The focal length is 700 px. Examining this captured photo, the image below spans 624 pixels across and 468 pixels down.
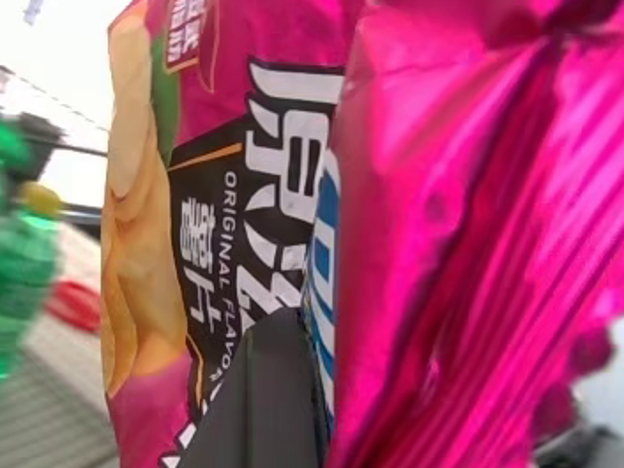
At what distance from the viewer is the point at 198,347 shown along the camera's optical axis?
0.127m

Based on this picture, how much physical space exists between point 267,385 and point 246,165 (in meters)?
0.044

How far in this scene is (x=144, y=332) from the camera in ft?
0.476

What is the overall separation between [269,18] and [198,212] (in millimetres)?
36

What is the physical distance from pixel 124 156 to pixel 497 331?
105 mm

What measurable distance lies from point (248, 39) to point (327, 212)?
4.2cm

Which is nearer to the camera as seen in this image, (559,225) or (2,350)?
(559,225)

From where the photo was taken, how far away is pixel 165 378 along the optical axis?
5.34 inches

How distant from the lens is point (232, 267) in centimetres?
11.4

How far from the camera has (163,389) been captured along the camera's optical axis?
5.31 inches

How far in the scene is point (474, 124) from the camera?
0.218ft

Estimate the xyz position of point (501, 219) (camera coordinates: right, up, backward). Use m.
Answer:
(0.017, 0.001, -0.065)

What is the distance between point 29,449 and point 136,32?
1.333 feet

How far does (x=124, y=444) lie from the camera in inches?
5.49

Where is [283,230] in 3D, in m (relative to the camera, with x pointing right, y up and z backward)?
(-0.005, 0.000, -0.104)

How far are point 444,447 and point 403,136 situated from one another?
0.030 m

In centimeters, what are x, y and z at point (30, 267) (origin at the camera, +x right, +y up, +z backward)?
(-19.4, -2.3, -46.2)

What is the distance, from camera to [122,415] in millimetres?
142

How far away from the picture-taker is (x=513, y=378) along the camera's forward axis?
63mm

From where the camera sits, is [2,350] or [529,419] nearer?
[529,419]

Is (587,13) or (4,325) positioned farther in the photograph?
(4,325)
